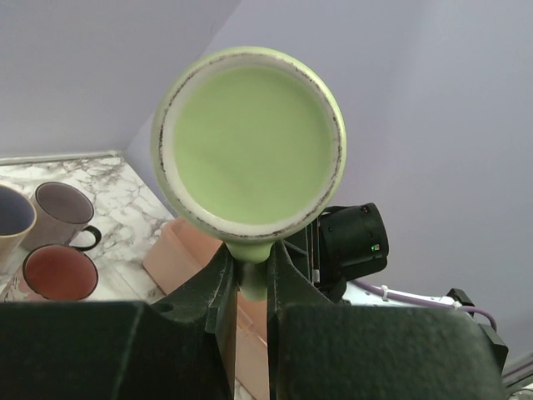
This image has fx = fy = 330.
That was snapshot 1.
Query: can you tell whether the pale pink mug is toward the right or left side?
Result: left
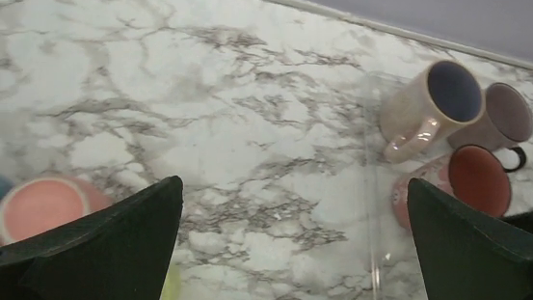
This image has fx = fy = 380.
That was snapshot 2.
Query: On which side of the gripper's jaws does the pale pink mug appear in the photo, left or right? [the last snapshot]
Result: left
